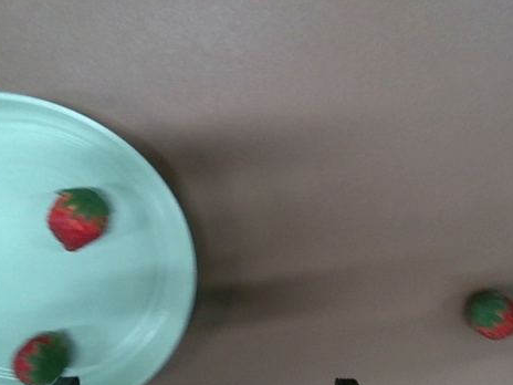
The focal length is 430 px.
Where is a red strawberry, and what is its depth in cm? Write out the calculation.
Location: (79, 217)
Edge pixels: (51, 230), (104, 200)
Size in the image = sqrt((104 - 51)^2 + (230 - 200)^2) = 61 px
Actual size: about 3.2 cm
Distance = focal length * actual size / size in the image = 430 * 3.2 / 61 = 22.6 cm
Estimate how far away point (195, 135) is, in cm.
25.0
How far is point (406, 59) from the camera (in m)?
0.252
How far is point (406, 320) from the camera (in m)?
0.306
